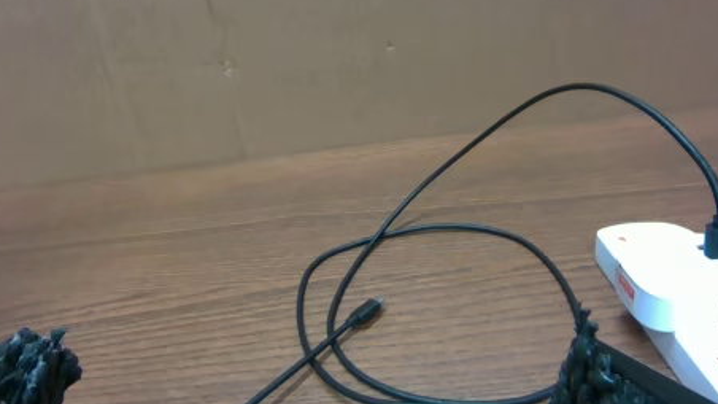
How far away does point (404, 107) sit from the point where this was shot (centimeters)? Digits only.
60.9

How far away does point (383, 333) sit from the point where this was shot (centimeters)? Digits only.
35.6

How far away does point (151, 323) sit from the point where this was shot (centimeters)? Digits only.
39.3

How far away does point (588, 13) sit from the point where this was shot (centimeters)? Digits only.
55.5

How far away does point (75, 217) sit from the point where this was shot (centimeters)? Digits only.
56.6

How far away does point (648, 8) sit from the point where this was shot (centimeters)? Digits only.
55.2

